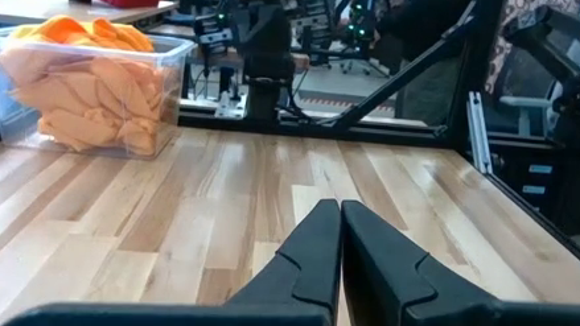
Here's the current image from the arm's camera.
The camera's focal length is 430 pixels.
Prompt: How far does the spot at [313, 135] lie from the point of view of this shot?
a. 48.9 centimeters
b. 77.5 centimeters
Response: b. 77.5 centimeters

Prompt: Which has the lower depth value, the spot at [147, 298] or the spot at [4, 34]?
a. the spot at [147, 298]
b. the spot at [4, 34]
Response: a. the spot at [147, 298]

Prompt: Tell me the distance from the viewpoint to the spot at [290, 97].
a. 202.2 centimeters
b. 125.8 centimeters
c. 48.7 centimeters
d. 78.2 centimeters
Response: d. 78.2 centimeters

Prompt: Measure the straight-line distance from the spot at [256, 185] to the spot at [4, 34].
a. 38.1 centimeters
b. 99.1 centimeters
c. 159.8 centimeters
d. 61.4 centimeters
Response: a. 38.1 centimeters

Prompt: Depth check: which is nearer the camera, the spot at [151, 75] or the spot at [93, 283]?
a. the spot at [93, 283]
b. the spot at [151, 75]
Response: a. the spot at [93, 283]

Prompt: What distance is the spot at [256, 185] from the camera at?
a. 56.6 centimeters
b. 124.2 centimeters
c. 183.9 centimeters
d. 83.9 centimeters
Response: a. 56.6 centimeters

